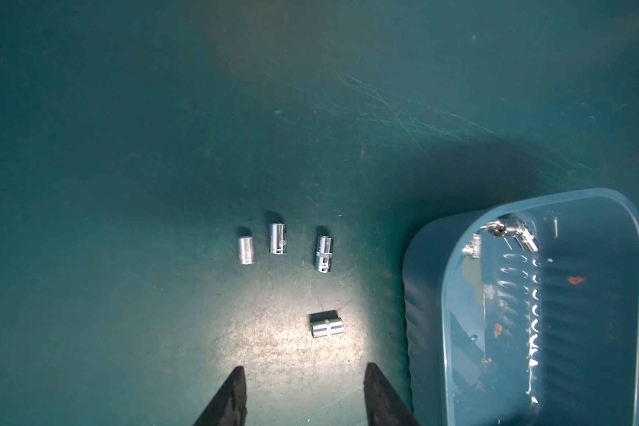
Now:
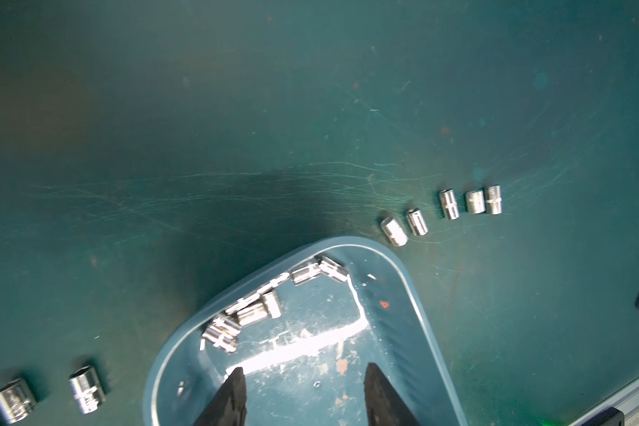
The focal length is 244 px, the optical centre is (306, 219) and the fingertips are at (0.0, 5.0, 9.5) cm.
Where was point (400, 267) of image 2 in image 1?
out of view
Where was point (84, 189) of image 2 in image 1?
[377, 93]
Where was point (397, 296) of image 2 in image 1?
[612, 269]
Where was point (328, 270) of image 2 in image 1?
[526, 236]
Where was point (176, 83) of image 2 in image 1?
[465, 37]
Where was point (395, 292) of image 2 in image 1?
[612, 265]
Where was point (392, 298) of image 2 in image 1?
[596, 272]
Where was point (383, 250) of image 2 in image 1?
[635, 213]
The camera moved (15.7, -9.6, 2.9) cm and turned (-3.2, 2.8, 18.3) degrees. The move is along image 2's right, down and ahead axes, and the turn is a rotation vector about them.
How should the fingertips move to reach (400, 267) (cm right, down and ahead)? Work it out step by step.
Same point in image 1: out of view, so can't triangulate
Depth by eye ≈ 14.7 cm
Right of the camera ≈ 5.6 cm
Down from the camera ≈ 2.7 cm
From the fingertips = (right, down, depth) − fingertips = (5.6, 2.7, 14.7) − (0.0, 5.0, 9.5) = (5.6, -2.3, 5.2) cm
If I closed now, would that point be between the fingertips? no
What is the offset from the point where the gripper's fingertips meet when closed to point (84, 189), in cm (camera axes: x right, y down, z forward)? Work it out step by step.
Same point in image 1: (377, 93)
Lens distortion: small
With the camera's turn undone = (377, 93) rotated by (3.2, -2.8, -18.3) degrees = (320, 62)
Parallax in x = 320 − 84 = 236 px
Pixels from centre = 320 − 306 = 14 px
Depth = (focal length × move right − pixels from centre × move ahead) / parallax = (244 × 15.7 − 14 × 2.9) / 236 = (3830.8 − 40.6) / 236 = 3790.2 / 236 = 16.1 cm
Right of the camera = (x − centre x) × depth / focal length = (84 − 306) × 16.1 / 244 = -14.6 cm
Down from the camera = (y − centre y) × depth / focal length = (189 − 219) × 16.1 / 244 = -2.0 cm
From the fingertips = (right, down, depth) − fingertips = (-14.6, -2.0, 16.1) − (0.0, 5.0, 9.5) = (-14.6, -7.0, 6.6) cm
If I closed now, would that point be between the fingertips? no
